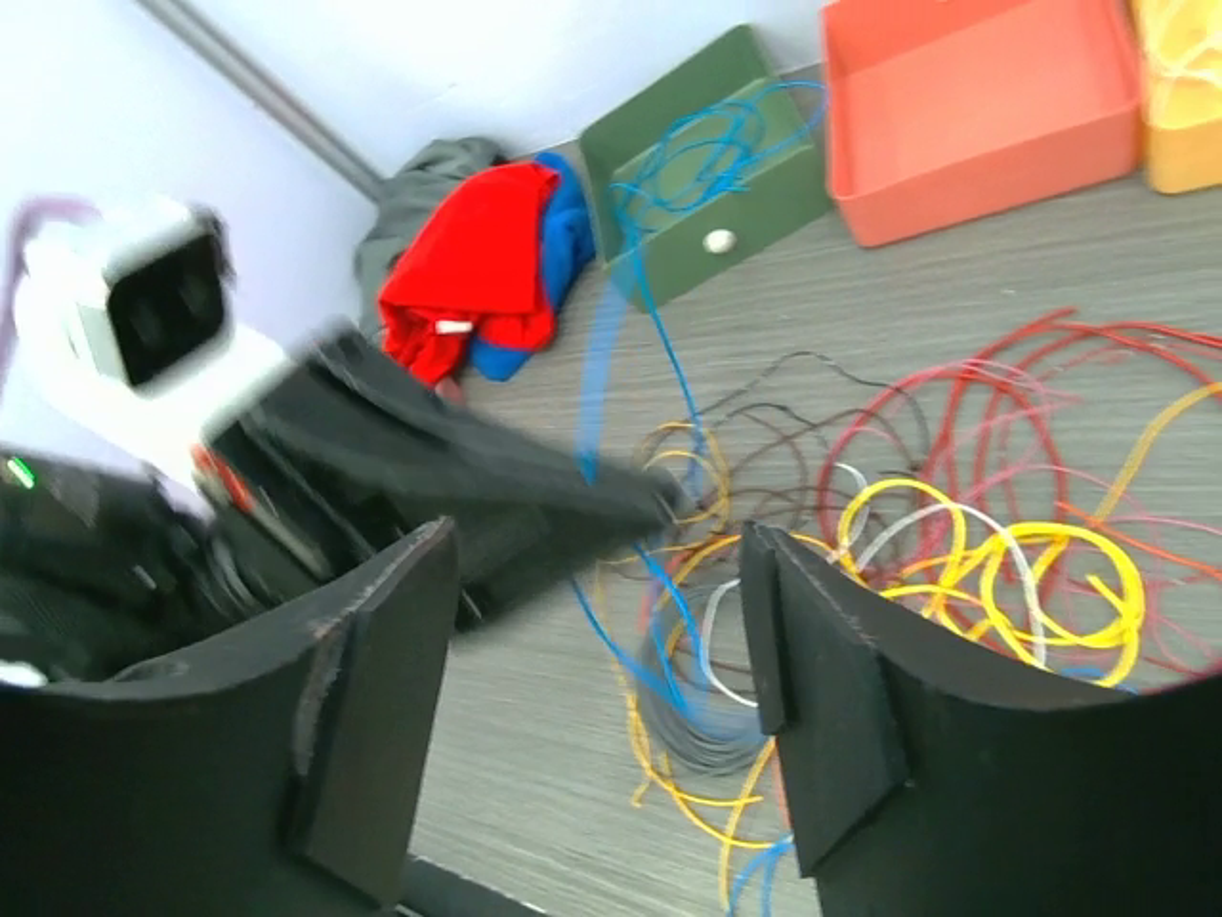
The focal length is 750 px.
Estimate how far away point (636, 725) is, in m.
0.495
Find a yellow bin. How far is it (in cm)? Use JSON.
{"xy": [1180, 29], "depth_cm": 47.9}
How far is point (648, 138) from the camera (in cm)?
71.9
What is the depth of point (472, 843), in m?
0.526
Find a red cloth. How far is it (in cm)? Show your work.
Position in the image: (468, 268)
Opposite edges: (392, 271), (539, 275)
Span in pixels = sqrt((539 - 392)^2 + (275 - 271)^2) = 147 px
Physical span ≈ 14.1 cm
Depth = focal length * physical span / span in pixels = 750 * 14.1 / 147 = 71.9 cm
